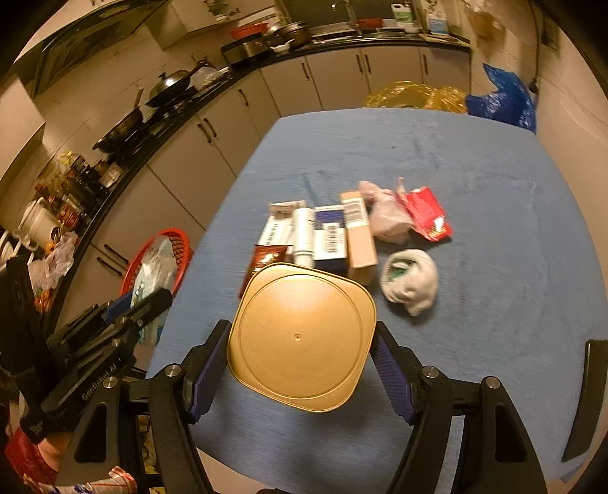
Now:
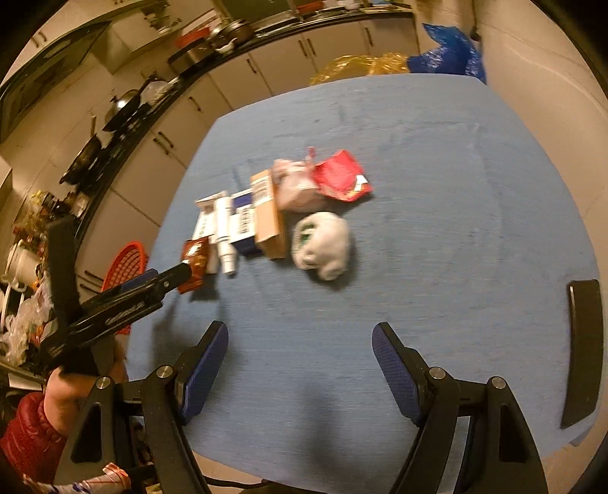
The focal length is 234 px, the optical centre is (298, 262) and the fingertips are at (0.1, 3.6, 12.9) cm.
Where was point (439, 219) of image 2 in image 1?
[501, 272]
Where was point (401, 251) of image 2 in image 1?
[470, 296]
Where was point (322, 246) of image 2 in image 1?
[424, 285]
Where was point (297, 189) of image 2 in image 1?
[395, 220]
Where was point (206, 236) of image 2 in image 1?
[282, 245]
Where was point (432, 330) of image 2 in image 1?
[486, 370]
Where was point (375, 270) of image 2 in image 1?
[449, 311]
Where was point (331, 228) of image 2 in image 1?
[430, 269]
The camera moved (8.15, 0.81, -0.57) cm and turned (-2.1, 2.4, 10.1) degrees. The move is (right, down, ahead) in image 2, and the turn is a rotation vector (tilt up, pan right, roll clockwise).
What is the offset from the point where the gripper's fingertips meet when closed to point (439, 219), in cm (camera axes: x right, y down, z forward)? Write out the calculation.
Match in image 1: (501, 272)
Lens distortion: too large to triangulate
Depth by eye: about 21.8 cm
Right of the camera: about 15.3 cm
Down from the camera: about -4.6 cm
From the fingertips = (right, down, depth) - fingertips = (15.3, -4.6, 21.8) - (0.1, 3.6, 12.9) = (15.2, -8.2, 8.9) cm
Between the fingers? no
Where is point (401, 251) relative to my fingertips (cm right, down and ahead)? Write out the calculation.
Match in image 1: (470, 296)
Lens distortion: too large to triangulate
Depth by eye: about 22.1 cm
Right of the camera: about 10.4 cm
Down from the camera: about -1.1 cm
From the fingertips = (right, down, depth) - fingertips = (10.4, -1.1, 22.1) - (0.1, 3.6, 12.9) = (10.3, -4.7, 9.2) cm
Between the fingers? no
